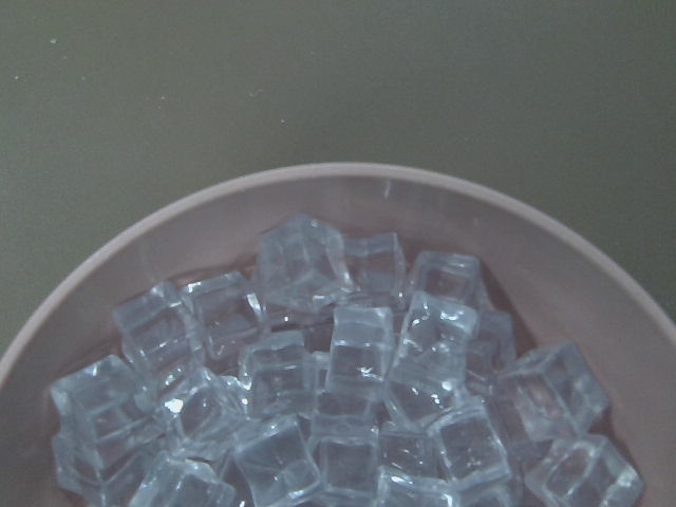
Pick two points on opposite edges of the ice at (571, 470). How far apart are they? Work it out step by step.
True span ~ 3.1 cm
Endpoints: (530, 470), (634, 470)
Span in pixels = 634 - 530 = 104 px
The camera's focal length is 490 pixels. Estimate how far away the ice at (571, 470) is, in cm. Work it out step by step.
Depth = focal length * true span / span in pixels = 490 * 3.1 / 104 = 14.6 cm
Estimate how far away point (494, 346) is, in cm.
16.6
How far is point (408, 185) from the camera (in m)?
0.129
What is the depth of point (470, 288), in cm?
16.3
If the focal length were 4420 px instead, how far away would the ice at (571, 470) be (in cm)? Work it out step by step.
Depth = focal length * true span / span in pixels = 4420 * 3.1 / 104 = 131.8 cm
